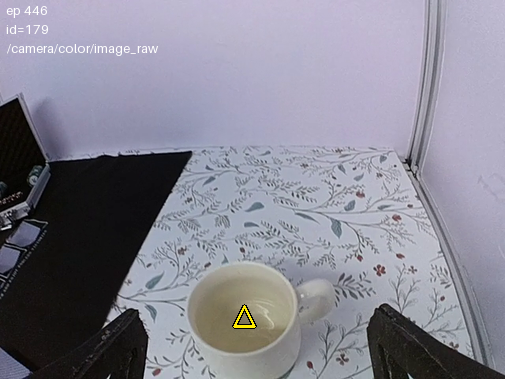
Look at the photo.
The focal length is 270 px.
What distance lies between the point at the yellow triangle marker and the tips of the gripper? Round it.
Something like 0.18 m.
